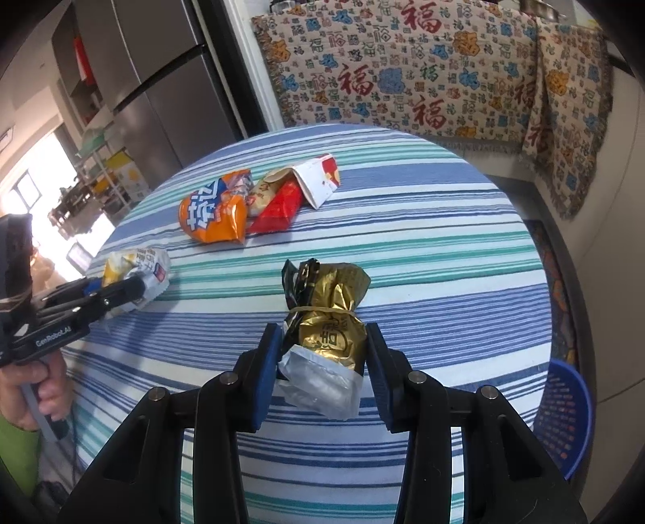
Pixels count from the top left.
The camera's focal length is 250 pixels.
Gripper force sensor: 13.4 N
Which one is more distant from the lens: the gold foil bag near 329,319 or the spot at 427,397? gold foil bag near 329,319
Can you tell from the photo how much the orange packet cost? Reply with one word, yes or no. No
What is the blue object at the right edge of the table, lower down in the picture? A blue plastic basket
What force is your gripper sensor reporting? The gripper force sensor reports 13.4 N.
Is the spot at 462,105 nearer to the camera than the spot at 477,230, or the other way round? spot at 477,230
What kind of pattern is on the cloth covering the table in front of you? The tablecloth has stripes.
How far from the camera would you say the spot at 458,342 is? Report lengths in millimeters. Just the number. 147
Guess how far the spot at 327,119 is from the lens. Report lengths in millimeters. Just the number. 813
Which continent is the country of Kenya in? Africa
